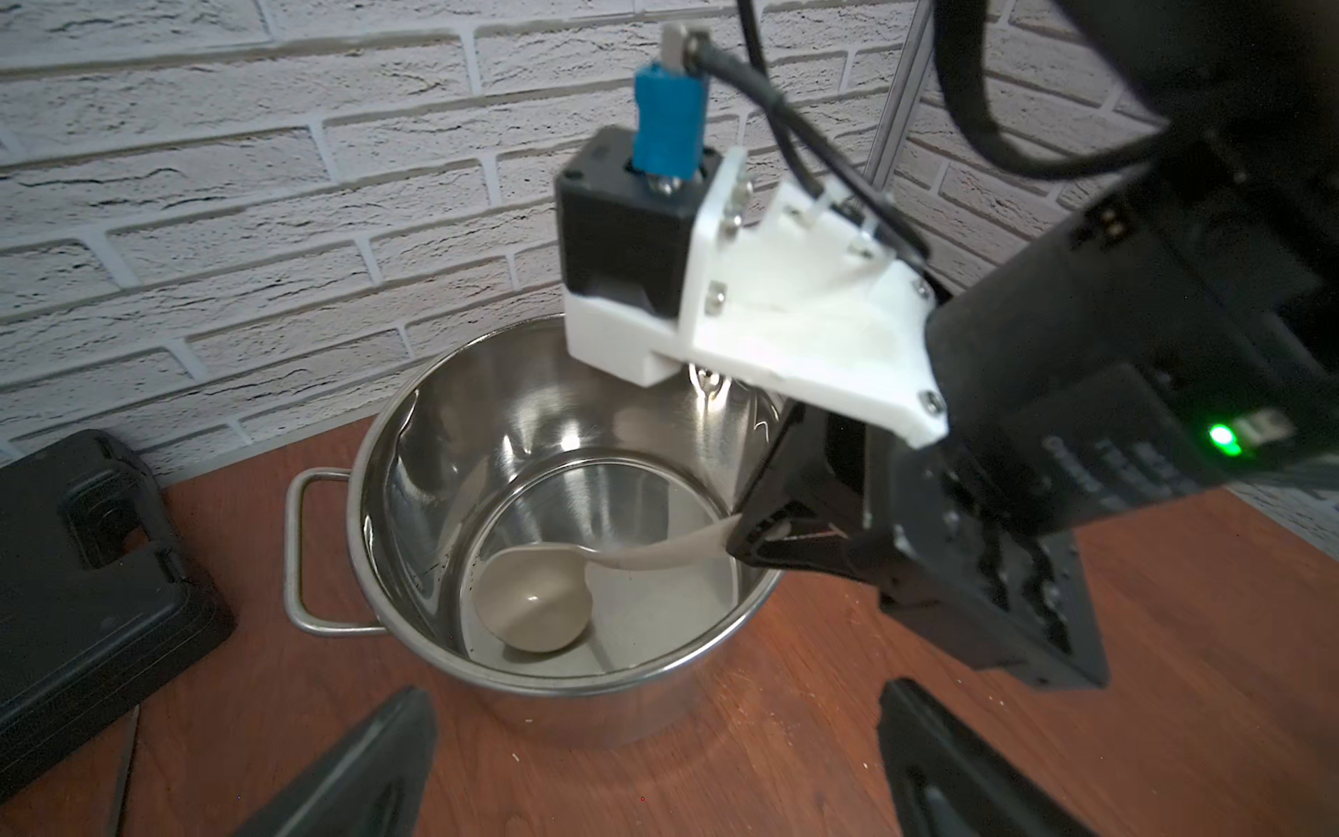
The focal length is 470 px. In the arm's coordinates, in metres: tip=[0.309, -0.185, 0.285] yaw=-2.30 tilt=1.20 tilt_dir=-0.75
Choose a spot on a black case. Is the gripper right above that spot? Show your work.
Black case: at (114, 614)
Spot straight below the gripper: (636, 824)
Error right in the image ~ -0.353 m
Error up in the image ~ 0.100 m
Image right, in the arm's axes = (cos(yaw), sin(yaw)) = (cos(-2.30), sin(-2.30)) = (-0.666, -0.746)
Image up, in the arm's axes = (-sin(yaw), cos(yaw)) = (0.746, -0.666)
Move = error right * image right + error up * image up = -0.353 * (-0.666, -0.746) + 0.100 * (0.746, -0.666) = (0.310, 0.197) m
New position = tip + move = (0.309, -0.185) + (0.310, 0.197) = (0.619, 0.012) m
Distance to move = sqrt(0.310**2 + 0.197**2) = 0.367 m
Lined up (within 0.02 m)? 0.367 >= 0.02, so no
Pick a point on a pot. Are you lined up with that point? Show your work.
Pot: at (518, 448)
Spot straight below the gripper: (636, 824)
Error right in the image ~ -0.109 m
Error up in the image ~ 0.235 m
Image right, in the arm's axes = (cos(yaw), sin(yaw)) = (cos(-2.30), sin(-2.30)) = (-0.666, -0.746)
Image up, in the arm's axes = (-sin(yaw), cos(yaw)) = (0.746, -0.666)
Move = error right * image right + error up * image up = -0.109 * (-0.666, -0.746) + 0.235 * (0.746, -0.666) = (0.248, -0.075) m
New position = tip + move = (0.309, -0.185) + (0.248, -0.075) = (0.557, -0.260) m
Distance to move = sqrt(0.248**2 + (-0.075)**2) = 0.259 m
Lined up (within 0.02 m)? 0.259 >= 0.02, so no
